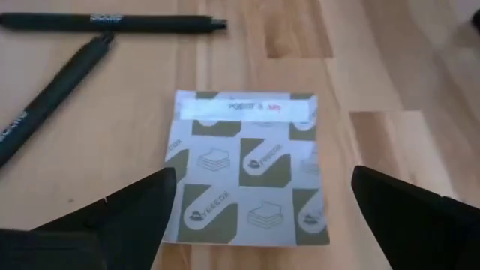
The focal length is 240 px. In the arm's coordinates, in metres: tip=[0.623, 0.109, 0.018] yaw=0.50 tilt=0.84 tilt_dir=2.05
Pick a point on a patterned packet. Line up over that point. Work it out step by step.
Patterned packet: pixel (247, 172)
Going straight down, the gripper lands at: (266, 180)
Gap right in the image ≈ -0.009 m
Gap up in the image ≈ 0.004 m
Image right, in the arm's axes = (cos(yaw), sin(yaw)) = (cos(0.50), sin(0.50)) = (0.878, 0.479)
Image up, in the arm's axes = (-sin(yaw), cos(yaw)) = (-0.479, 0.878)
Move = gap right × image right + gap up × image up = -0.009 × (0.878, 0.479) + 0.004 × (-0.479, 0.878) = (-0.010, -0.001) m
Target = tip + move = (0.623, 0.109) + (-0.010, -0.001) = (0.613, 0.108) m
Distance to move = √((-0.010)² + (-0.001)²) = 0.010 m
Already lined up (within 0.02 m)? 0.010 < 0.02, so yes
